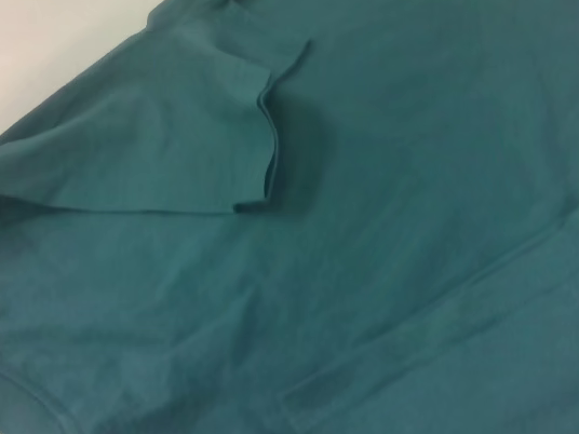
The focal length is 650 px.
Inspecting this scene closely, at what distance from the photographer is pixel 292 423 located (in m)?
0.303

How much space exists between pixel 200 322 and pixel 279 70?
18.6cm

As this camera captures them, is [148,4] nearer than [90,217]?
No

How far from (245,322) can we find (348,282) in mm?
57

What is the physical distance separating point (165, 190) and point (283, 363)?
0.450 ft

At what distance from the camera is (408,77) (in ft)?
1.368

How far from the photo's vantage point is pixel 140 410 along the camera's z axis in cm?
31.7

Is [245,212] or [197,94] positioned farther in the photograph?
[197,94]

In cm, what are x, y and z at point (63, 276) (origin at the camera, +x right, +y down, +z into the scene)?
(-12.8, 3.4, 37.3)

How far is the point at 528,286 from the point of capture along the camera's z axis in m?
0.321

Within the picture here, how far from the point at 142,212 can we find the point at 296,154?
0.099 metres

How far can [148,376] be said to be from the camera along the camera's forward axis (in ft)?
1.074

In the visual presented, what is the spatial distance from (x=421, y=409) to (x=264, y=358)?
0.079 m

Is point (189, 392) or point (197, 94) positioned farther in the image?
point (197, 94)

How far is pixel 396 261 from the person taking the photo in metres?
0.341

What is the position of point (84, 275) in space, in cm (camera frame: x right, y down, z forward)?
(-11.5, 3.3, 37.1)

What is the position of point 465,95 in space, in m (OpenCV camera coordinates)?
(0.107, -0.074, 0.400)

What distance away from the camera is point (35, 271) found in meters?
0.378

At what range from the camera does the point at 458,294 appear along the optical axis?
325 mm

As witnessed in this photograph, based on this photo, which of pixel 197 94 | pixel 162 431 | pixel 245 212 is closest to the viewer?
pixel 162 431

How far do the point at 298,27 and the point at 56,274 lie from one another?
0.767ft

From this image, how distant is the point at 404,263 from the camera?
339mm

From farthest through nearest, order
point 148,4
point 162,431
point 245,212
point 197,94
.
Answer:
point 148,4 → point 197,94 → point 245,212 → point 162,431
